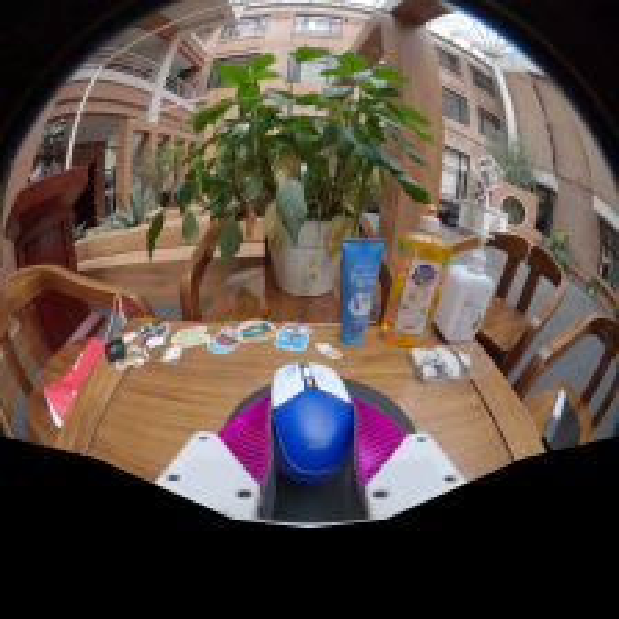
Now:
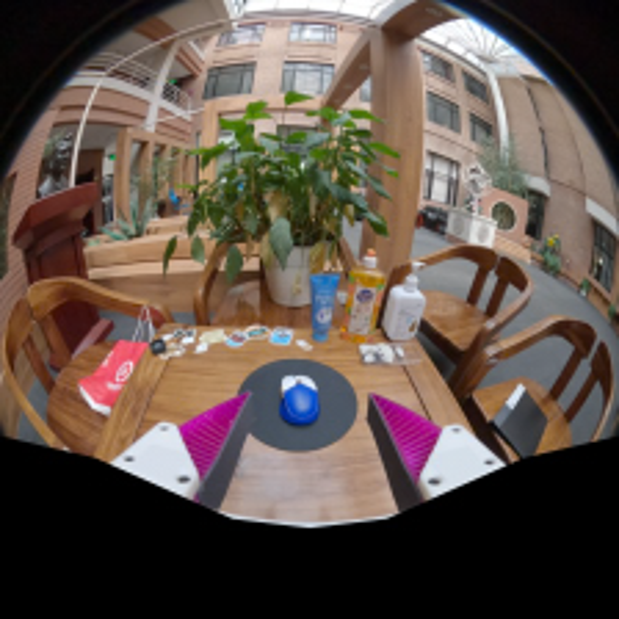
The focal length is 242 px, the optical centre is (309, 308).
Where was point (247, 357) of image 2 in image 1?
[239, 371]
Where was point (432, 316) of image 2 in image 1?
hidden
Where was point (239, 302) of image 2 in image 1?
[239, 292]
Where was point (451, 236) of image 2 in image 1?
[462, 228]
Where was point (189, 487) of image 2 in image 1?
on the gripper
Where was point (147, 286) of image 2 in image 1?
[141, 275]
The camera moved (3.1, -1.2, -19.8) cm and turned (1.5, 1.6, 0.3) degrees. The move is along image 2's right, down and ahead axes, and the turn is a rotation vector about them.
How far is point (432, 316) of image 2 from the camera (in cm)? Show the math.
Match in image 1: hidden, so can't triangulate
Depth ≈ 103.9 cm
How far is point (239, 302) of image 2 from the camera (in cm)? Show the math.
Match in image 1: (239, 292)
Lens distortion: small
Without the rotation = (239, 292) rotated by (-1.5, -1.6, -0.3) degrees = (232, 299)
Shift in x = 232 - 239 = -7 px, too small to triangulate
Depth ≈ 104.5 cm
